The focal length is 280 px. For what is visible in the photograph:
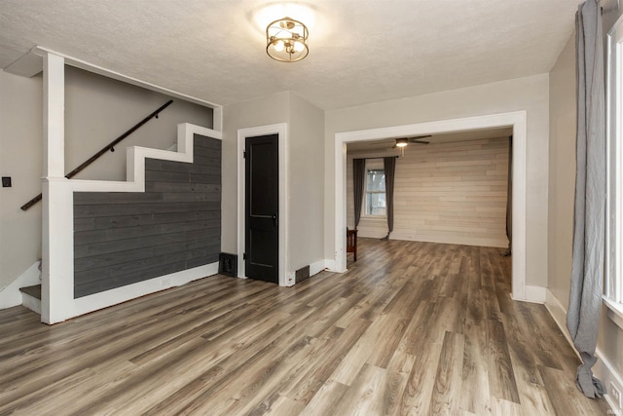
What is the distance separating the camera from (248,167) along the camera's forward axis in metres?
4.31

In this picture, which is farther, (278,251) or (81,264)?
(278,251)

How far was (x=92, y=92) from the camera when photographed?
3.85m

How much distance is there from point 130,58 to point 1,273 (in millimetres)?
2792

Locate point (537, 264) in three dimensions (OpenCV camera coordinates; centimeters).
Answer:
(269, 67, 335)

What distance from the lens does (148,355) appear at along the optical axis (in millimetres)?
2234

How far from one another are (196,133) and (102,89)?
53.8 inches

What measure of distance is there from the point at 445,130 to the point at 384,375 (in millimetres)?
3190

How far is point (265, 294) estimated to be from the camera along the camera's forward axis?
3.62m

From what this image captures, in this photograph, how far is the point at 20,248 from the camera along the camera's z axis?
3.30 metres

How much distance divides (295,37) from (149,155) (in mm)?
2465

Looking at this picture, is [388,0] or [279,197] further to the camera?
[279,197]

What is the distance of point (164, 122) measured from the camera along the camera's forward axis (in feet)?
15.5

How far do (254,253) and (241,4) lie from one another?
10.2 feet

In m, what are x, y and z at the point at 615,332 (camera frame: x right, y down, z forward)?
(1.86, 0.76, 1.72)

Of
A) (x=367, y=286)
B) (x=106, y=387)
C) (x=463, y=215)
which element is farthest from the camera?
(x=463, y=215)

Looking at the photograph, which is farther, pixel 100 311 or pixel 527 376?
pixel 100 311

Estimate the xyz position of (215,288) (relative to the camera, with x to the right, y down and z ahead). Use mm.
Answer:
(-1307, 1102, 3834)

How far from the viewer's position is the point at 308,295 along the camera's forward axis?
142 inches

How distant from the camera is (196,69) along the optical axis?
10.5ft

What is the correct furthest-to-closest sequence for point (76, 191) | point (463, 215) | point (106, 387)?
point (463, 215) → point (76, 191) → point (106, 387)

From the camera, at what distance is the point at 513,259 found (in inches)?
136

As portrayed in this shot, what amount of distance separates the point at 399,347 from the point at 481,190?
6215 mm
